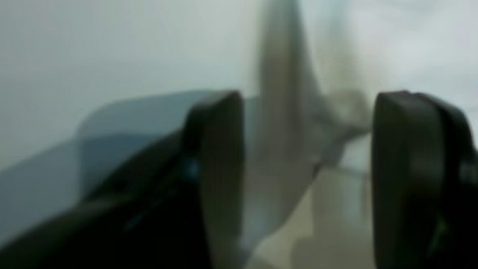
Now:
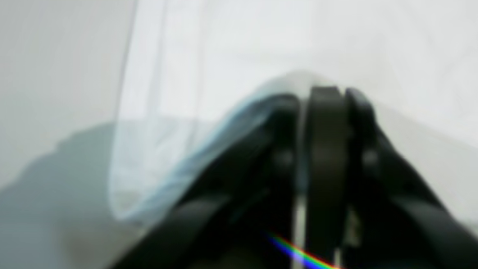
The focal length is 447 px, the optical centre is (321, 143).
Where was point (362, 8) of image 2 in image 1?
out of view
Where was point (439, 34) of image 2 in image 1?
out of view
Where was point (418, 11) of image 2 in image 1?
out of view
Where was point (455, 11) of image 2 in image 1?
out of view
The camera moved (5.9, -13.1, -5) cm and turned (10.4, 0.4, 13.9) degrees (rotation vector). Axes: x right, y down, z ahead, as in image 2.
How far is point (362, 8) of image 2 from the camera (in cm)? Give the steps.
Match in image 1: out of view, so can't triangulate
Estimated depth ≈ 23.5 cm
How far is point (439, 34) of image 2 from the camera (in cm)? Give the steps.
Match in image 1: out of view, so can't triangulate
Estimated depth ≈ 26.4 cm
